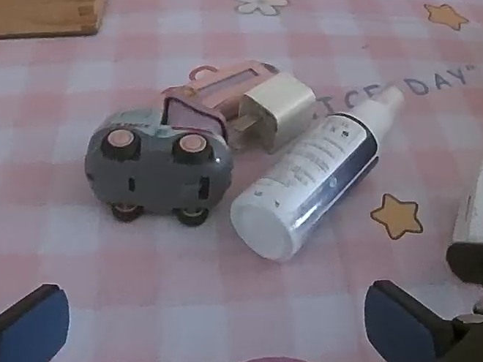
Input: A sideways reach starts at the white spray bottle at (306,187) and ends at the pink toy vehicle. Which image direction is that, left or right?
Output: left
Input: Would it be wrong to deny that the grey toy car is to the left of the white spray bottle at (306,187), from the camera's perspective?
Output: yes
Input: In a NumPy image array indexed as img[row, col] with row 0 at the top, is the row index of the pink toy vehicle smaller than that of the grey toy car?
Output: yes
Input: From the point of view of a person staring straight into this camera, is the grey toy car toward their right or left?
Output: right
